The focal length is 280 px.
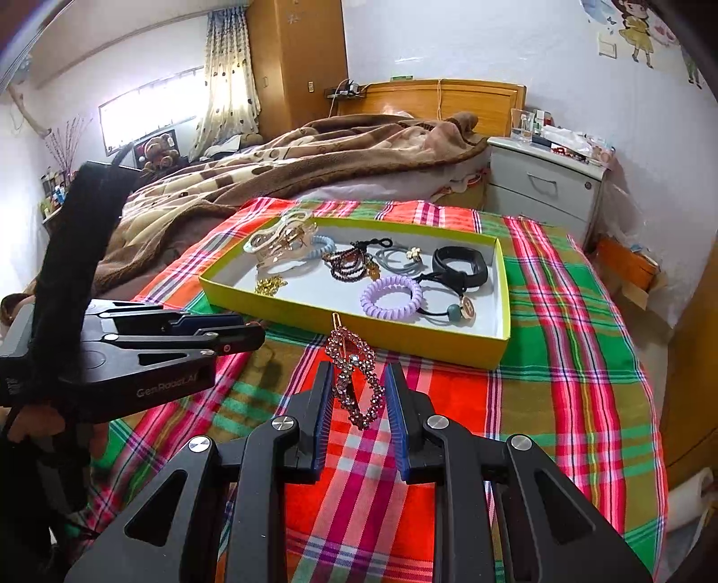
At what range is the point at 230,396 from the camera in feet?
0.59

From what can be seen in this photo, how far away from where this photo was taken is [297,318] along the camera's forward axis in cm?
21.5

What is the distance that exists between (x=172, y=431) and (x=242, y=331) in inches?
3.85

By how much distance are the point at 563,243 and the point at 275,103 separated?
2.25 meters

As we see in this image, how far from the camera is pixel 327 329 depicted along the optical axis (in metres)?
0.21

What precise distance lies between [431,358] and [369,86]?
6.512 ft

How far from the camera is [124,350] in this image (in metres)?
0.09

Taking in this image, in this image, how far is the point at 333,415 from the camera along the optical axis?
16.7cm

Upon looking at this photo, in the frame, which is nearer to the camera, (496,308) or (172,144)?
(496,308)

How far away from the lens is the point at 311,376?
0.19 metres

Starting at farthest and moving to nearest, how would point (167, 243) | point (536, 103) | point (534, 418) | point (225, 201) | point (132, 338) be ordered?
point (536, 103) > point (225, 201) > point (167, 243) > point (534, 418) > point (132, 338)

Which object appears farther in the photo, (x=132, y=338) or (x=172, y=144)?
(x=172, y=144)

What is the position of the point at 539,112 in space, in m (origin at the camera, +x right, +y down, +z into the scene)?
(0.805, -0.835, 0.803)

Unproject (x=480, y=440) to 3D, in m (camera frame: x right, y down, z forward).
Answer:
(0.038, 0.043, 0.071)

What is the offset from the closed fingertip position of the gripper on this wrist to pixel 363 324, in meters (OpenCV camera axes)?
(0.004, -0.021, 0.062)

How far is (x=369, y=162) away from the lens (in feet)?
2.17

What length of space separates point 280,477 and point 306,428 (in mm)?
19

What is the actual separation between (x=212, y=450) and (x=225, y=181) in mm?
970

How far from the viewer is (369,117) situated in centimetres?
123.8

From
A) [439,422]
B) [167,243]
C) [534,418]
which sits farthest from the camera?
[167,243]

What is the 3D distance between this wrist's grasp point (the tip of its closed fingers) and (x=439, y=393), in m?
0.07

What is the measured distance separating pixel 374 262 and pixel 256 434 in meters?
0.23

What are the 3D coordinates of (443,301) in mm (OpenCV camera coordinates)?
(78, 0, 240)

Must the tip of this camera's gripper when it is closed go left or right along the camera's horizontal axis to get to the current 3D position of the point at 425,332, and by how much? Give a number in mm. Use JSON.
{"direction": "right", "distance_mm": 43}

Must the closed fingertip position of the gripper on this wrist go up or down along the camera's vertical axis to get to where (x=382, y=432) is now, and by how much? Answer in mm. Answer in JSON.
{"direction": "down", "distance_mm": 44}

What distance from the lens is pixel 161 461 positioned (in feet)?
0.43

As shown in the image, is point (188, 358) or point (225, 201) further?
point (225, 201)
